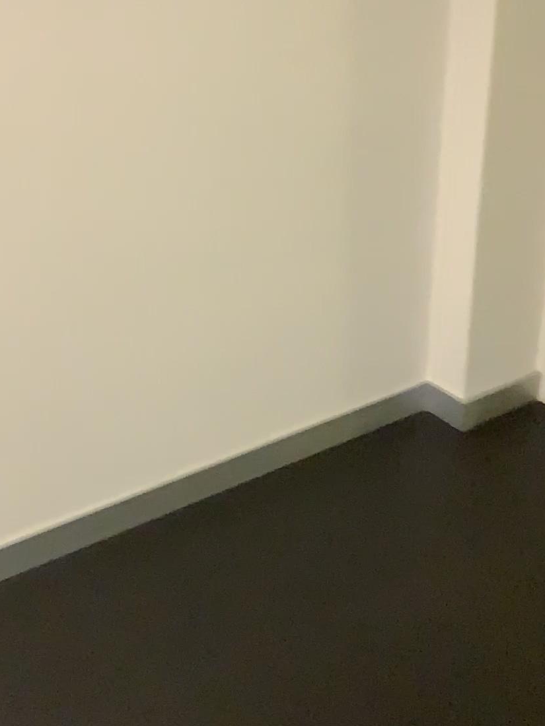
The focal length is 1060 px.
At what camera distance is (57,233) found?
1936 mm

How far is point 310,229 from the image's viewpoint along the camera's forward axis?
7.48 ft

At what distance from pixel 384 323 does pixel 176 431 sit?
589 mm

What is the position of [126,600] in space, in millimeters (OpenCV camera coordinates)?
(-289, 472, 2100)

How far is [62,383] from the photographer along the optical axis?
2.07 metres

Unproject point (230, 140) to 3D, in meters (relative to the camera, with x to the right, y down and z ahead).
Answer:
(-0.08, -0.44, 2.07)

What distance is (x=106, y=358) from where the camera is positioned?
2.11m

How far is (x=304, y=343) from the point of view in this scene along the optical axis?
241cm

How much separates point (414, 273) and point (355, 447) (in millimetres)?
436

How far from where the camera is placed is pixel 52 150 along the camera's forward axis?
1863 millimetres

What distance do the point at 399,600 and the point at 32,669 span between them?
0.71 m

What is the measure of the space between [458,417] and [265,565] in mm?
701

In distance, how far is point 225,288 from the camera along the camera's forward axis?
2214mm

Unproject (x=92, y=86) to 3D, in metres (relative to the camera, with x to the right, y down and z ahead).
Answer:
(-0.32, -0.49, 1.86)

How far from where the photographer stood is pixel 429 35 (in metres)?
2.23

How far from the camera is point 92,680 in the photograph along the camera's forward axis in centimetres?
191
